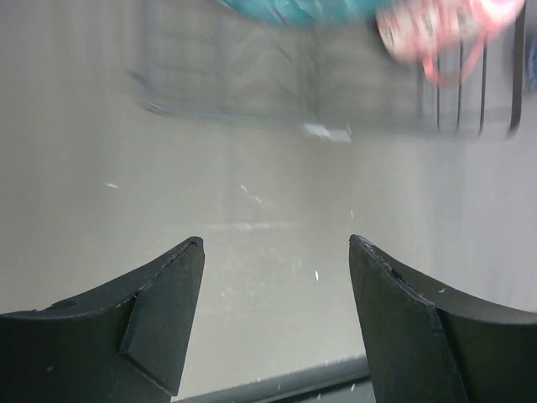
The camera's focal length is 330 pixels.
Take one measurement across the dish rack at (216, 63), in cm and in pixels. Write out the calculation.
Actual size ~ 12.9 cm
Edges: (329, 137), (332, 27)
Size in the image = sqrt((332 - 329)**2 + (137 - 27)**2) = 110 px
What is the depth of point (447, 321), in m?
0.062
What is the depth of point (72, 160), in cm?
29.0
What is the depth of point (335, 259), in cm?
41.3
